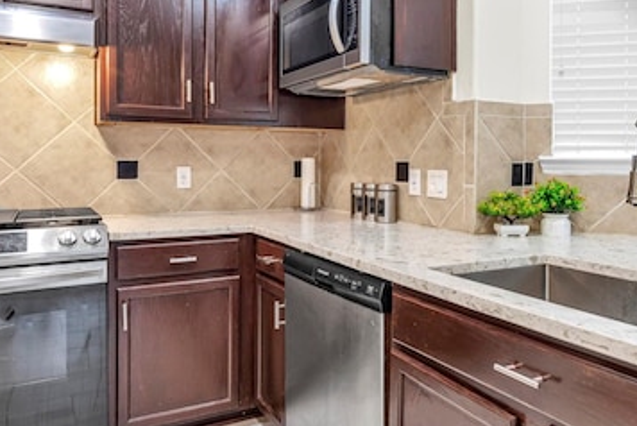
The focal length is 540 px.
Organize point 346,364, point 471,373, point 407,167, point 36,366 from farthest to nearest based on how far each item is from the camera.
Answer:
point 407,167, point 36,366, point 346,364, point 471,373

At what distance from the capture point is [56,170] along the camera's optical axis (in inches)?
102

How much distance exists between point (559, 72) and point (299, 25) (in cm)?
112

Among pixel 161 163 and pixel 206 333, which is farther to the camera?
pixel 161 163

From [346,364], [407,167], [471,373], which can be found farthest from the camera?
[407,167]

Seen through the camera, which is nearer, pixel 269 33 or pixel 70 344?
pixel 70 344

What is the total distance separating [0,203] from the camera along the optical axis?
251 centimetres

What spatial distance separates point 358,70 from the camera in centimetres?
208

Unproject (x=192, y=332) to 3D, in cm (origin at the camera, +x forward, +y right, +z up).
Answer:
(234, -53, -49)

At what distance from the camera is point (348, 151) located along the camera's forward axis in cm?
289

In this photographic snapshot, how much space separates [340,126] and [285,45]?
0.55m

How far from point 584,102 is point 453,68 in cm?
52

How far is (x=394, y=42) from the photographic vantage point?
1.99m

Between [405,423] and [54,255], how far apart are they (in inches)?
53.4

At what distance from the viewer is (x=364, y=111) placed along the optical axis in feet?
8.95

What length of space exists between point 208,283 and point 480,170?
4.00 ft

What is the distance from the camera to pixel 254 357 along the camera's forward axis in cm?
247

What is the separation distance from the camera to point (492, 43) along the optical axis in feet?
6.70

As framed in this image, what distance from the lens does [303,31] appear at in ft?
7.73

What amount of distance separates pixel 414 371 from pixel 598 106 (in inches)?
51.7

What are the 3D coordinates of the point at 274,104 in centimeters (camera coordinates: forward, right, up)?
(274, -22, 56)

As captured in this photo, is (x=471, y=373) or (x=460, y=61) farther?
(x=460, y=61)

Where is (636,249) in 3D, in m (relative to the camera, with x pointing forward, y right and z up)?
(1.74, 1.02, -0.11)
